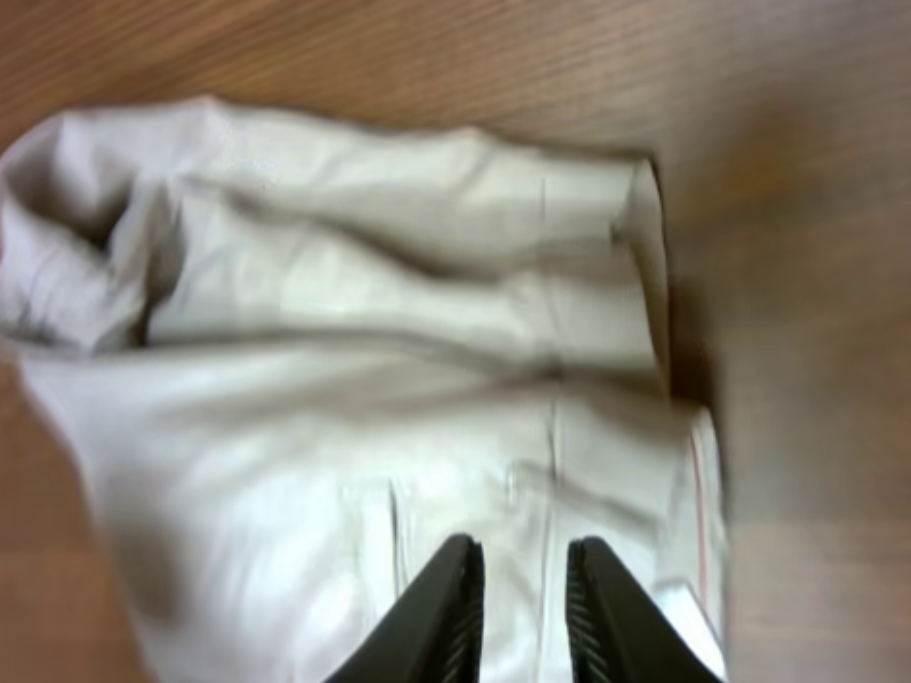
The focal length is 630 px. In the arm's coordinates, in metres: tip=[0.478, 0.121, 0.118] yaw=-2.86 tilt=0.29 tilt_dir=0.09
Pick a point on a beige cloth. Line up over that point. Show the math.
Beige cloth: at (320, 312)
Spot straight below the gripper: (626, 322)
Gap right in the image ~ -0.109 m
Gap up in the image ~ -0.007 m
Image right, in the arm's axes = (cos(yaw), sin(yaw)) = (cos(-2.86), sin(-2.86)) = (-0.961, -0.278)
Image up, in the arm's axes = (-sin(yaw), cos(yaw)) = (0.278, -0.961)
Move = gap right * image right + gap up * image up = -0.109 * (-0.961, -0.278) + (-0.007) * (0.278, -0.961) = (0.103, 0.037) m
New position = tip + move = (0.478, 0.121) + (0.103, 0.037) = (0.581, 0.158) m
Length of the move = sqrt(0.103**2 + 0.037**2) = 0.109 m
Lined up already (within 0.02 m)? 0.109 >= 0.02, so no
